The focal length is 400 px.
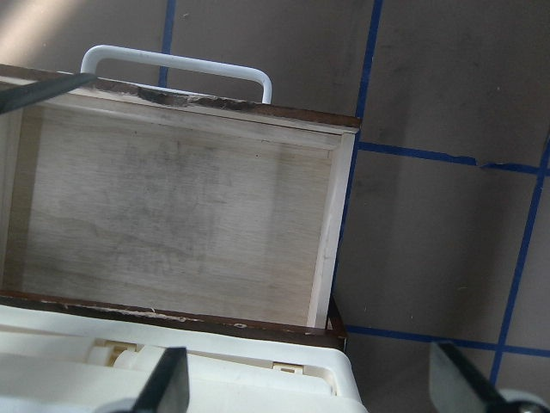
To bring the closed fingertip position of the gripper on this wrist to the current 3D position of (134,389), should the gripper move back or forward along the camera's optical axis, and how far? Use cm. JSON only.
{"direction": "forward", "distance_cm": 7.1}

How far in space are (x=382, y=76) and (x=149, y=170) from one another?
29.1cm

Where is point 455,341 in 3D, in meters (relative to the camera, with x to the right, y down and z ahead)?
(0.235, 0.174, 0.521)

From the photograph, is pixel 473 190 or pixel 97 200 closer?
pixel 97 200

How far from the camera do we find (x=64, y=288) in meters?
0.380

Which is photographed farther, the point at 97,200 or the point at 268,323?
the point at 97,200

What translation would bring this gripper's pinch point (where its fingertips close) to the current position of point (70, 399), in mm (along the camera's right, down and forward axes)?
(-125, 48, 58)

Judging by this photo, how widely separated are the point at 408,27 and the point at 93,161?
37.7cm

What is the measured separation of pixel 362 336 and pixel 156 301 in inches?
10.94

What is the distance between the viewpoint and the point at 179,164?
37.7 cm

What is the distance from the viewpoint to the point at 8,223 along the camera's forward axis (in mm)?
374

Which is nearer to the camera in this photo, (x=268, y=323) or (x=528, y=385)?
(x=268, y=323)

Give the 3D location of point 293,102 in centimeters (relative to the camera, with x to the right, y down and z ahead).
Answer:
(2.1, -12.6, 47.9)

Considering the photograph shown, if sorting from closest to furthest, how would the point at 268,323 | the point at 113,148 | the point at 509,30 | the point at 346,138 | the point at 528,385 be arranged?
1. the point at 268,323
2. the point at 346,138
3. the point at 113,148
4. the point at 509,30
5. the point at 528,385

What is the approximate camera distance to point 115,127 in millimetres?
374

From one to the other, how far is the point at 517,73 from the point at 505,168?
112mm

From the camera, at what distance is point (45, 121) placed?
37.2 cm

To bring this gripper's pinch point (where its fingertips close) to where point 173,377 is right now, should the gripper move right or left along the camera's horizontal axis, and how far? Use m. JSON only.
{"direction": "left", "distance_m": 0.045}

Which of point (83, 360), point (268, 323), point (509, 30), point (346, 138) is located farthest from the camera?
point (509, 30)

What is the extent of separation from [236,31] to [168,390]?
0.436 meters

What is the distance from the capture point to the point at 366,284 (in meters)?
0.511

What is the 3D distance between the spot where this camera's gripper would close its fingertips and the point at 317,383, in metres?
0.117

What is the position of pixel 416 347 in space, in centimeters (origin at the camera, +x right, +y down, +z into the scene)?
(18.4, 18.2, 52.3)

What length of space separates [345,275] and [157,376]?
0.408 meters

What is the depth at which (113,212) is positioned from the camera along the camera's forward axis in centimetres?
37.7

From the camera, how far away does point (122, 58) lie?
34.2 centimetres

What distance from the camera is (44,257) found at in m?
0.378
